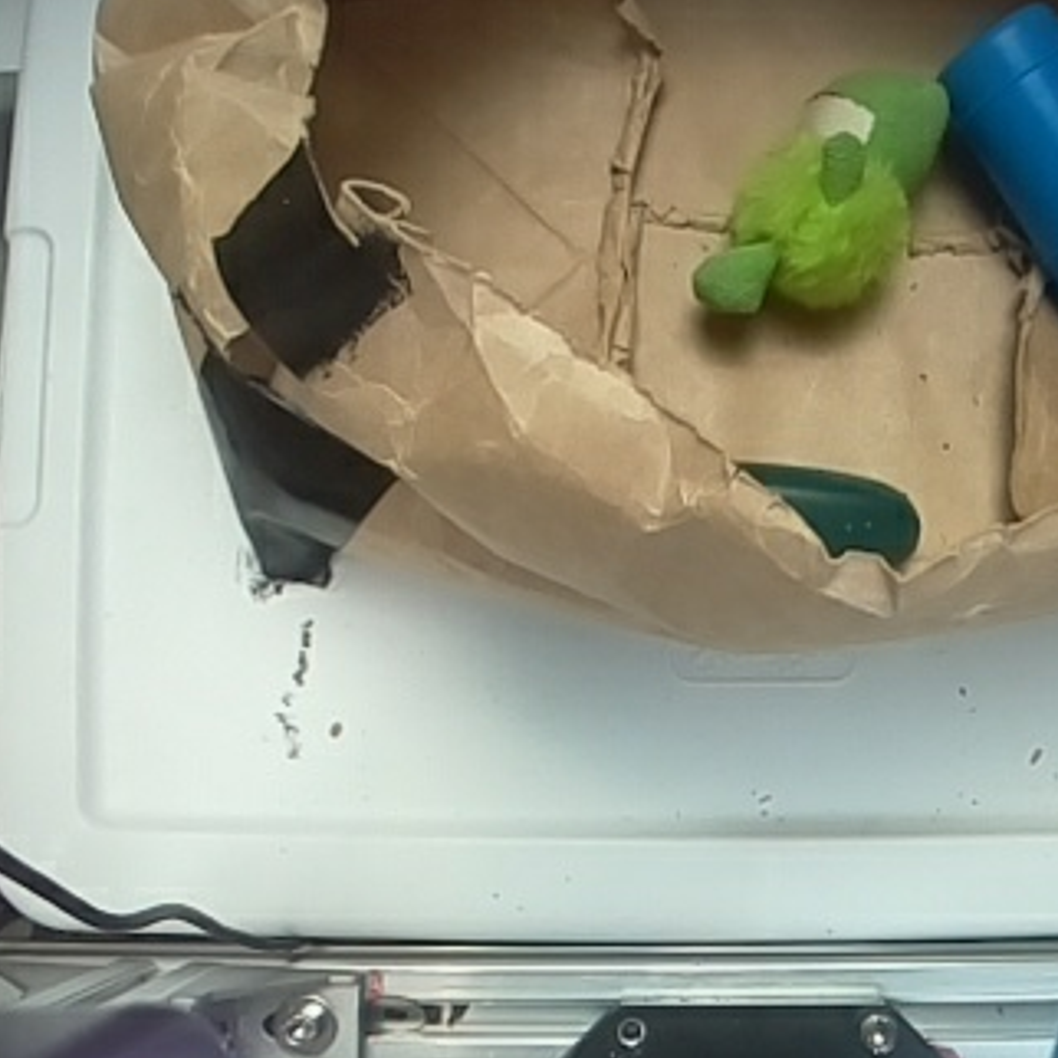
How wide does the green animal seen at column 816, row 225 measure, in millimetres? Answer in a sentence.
The real-world width of the green animal seen at column 816, row 225 is close to 41 mm.
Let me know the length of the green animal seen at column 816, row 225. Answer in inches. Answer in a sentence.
Tip to tip, the green animal seen at column 816, row 225 measures about 2.4 in.
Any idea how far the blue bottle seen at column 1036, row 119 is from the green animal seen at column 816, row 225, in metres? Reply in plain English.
Straight-line distance, the blue bottle seen at column 1036, row 119 to the green animal seen at column 816, row 225: 0.062 m.
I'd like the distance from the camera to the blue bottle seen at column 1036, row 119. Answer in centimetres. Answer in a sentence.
The range from the camera to the blue bottle seen at column 1036, row 119 is 25.6 cm.
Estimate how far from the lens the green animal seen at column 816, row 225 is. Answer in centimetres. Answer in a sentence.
Looking through the camera, the green animal seen at column 816, row 225 is about 25.5 cm away.
